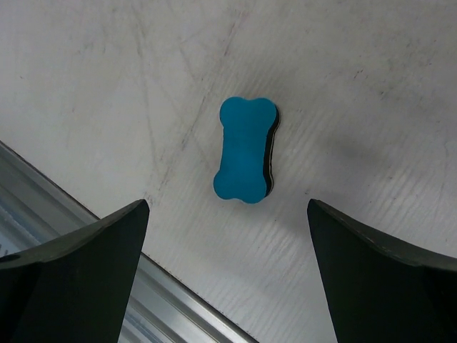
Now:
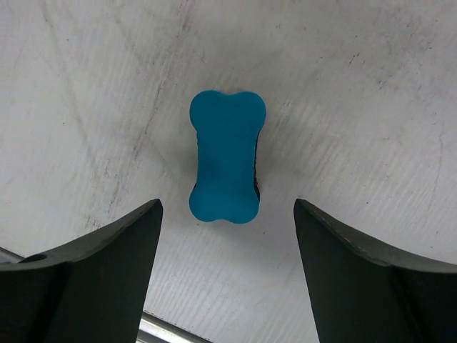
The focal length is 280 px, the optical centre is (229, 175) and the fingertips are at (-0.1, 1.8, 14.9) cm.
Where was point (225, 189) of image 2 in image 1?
[240, 174]
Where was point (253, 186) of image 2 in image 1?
[263, 173]
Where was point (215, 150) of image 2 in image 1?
[235, 142]
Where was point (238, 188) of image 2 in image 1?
[251, 173]
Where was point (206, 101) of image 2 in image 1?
[232, 104]
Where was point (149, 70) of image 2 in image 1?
[199, 84]
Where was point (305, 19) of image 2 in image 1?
[316, 45]
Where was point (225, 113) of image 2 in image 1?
[244, 113]
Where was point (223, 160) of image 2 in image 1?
[240, 150]
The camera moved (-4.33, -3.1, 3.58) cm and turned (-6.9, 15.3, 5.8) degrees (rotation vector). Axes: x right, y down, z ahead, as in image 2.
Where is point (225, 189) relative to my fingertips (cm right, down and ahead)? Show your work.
Same point in image 1: (240, 174)
Lens distortion: small
Corrected for the turn = (240, 174) rotated by (6.9, -15.3, -5.8) degrees = (162, 142)
Parallax in x = 162 - 225 = -63 px
Pixels from centre = 162 - 229 = -67 px
Depth = (focal length × move right - pixels from centre × move ahead) / parallax = (280 × (-4.33) - (-67) × 3.58) / (-63) = (-1212.4 - (-239.86)) / (-63) = -972.54 / (-63) = 15.4 cm
Right of the camera = (x - centre x) × depth / focal length = (225 - 229) × 15.4 / 280 = -0.2 cm
Down from the camera = (y - centre y) × depth / focal length = (189 - 175) × 15.4 / 280 = 0.8 cm
Offset = (right, down, depth) - fingertips = (-0.2, 0.8, 15.4) - (-0.1, 1.8, 14.9) = (-0.1, -1.0, 0.5) cm
Between the fingers? maybe
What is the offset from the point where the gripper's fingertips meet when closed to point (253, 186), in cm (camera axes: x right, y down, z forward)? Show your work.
Same point in image 1: (263, 173)
Lens distortion: small
Corrected for the turn = (263, 173) rotated by (6.9, -15.3, -5.8) degrees = (186, 139)
Parallax in x = 186 - 253 = -67 px
Pixels from centre = 186 - 229 = -43 px
Depth = (focal length × move right - pixels from centre × move ahead) / parallax = (280 × (-4.33) - (-43) × 3.58) / (-67) = (-1212.4 - (-153.94)) / (-67) = -1058.46 / (-67) = 15.8 cm
Right of the camera = (x - centre x) × depth / focal length = (253 - 229) × 15.8 / 280 = 1.4 cm
Down from the camera = (y - centre y) × depth / focal length = (186 - 175) × 15.8 / 280 = 0.6 cm
Offset = (right, down, depth) - fingertips = (1.4, 0.6, 15.8) - (-0.1, 1.8, 14.9) = (1.5, -1.2, 0.9) cm
Between the fingers? maybe
